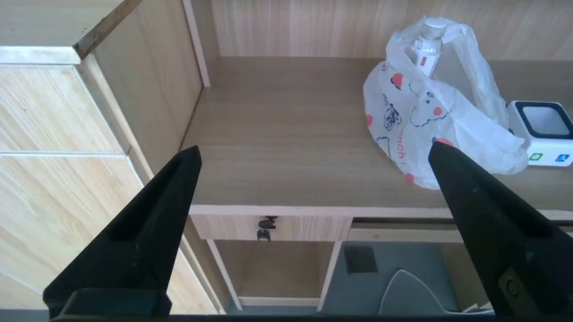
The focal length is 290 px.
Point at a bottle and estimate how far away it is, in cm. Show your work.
Location: (424, 48)
Edges: (414, 39), (441, 50)
Size in pixels = sqrt((441 - 414)^2 + (50 - 39)^2) = 29 px
True size: about 5.4 cm
Distance from the camera = focal length * true size / size in pixels = 290 * 5.4 / 29 = 54.0 cm
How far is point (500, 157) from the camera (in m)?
0.40
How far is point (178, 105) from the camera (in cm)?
52.3
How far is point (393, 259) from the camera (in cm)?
108.0
